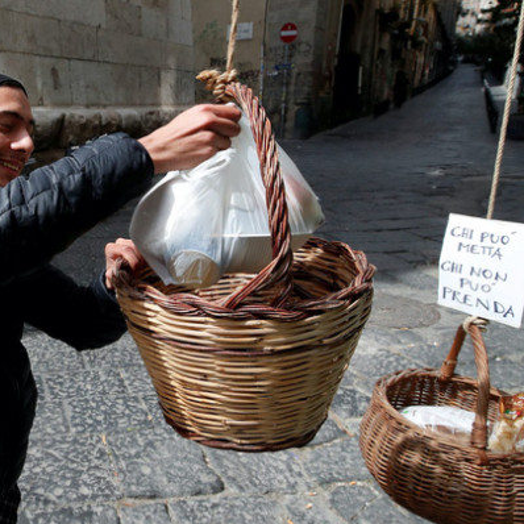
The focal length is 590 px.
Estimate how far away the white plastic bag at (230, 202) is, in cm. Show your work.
Endpoints: (154, 272), (294, 162)
Actual size ≈ 30.4 cm
Size in the image = √((294 − 154)² + (272 − 162)²) = 178 px
Distance from the camera = focal length × actual size / size in the image = 590 × 30.4 / 178 = 100.8 cm
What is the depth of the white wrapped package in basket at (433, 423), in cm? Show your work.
Endpoints: (399, 410), (471, 431)
Actual size ≈ 17.7 cm
Size in the image = √((471 − 399)² + (431 − 410)²) = 75 px
Distance from the camera = focal length × actual size / size in the image = 590 × 17.7 / 75 = 139.2 cm
